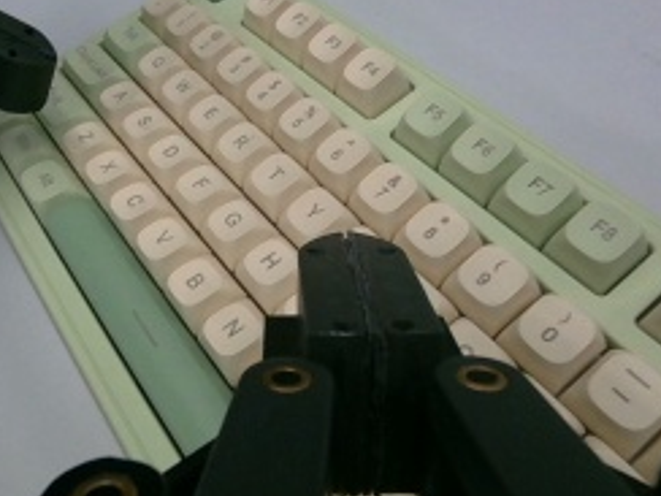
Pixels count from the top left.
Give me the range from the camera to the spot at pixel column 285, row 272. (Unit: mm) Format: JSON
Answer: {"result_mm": 161}
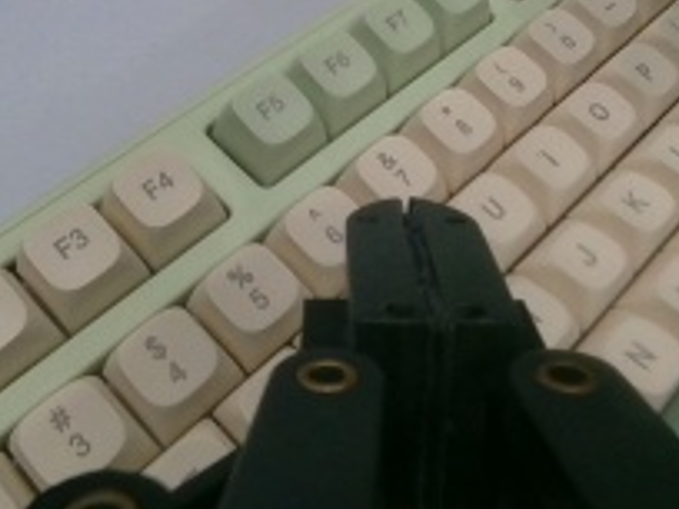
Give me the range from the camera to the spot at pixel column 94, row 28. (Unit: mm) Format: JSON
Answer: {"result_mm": 200}
